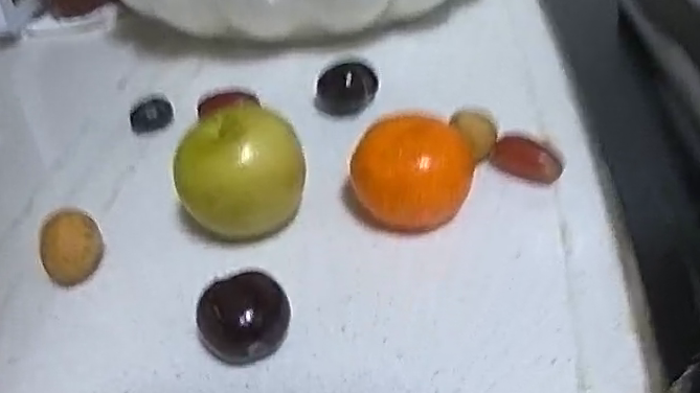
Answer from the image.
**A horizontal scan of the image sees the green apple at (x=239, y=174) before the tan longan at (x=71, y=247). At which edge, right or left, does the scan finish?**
Left

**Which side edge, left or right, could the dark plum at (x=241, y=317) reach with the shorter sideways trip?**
Left

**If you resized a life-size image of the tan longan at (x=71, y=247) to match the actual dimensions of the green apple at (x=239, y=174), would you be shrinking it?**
No

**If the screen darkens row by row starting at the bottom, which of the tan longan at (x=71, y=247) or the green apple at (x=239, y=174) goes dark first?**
The tan longan

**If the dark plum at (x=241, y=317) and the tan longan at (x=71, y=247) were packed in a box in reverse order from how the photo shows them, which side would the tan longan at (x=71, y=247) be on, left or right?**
Right

